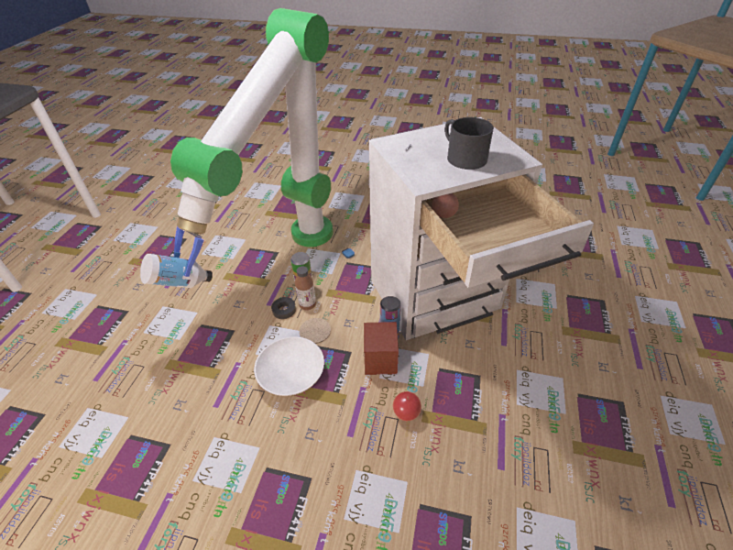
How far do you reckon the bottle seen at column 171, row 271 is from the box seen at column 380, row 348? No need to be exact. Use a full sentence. Between the bottle seen at column 171, row 271 and the box seen at column 380, row 348, the distance is 20 in.
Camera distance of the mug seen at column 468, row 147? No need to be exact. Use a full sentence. From where the picture was taken, the mug seen at column 468, row 147 is about 36 in away.
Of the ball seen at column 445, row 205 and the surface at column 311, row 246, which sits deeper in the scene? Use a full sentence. Between the ball seen at column 445, row 205 and the surface at column 311, row 246, the more distant from the lens is the surface at column 311, row 246.
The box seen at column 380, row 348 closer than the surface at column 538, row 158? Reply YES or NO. YES
